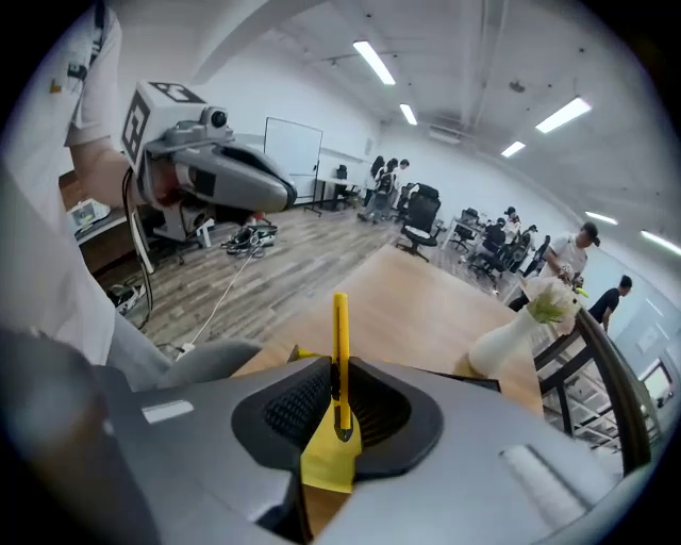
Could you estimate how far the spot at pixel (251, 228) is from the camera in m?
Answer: 2.0
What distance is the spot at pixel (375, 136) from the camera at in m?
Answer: 4.3
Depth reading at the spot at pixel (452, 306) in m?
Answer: 0.5
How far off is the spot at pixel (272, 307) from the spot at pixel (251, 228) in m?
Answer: 1.3
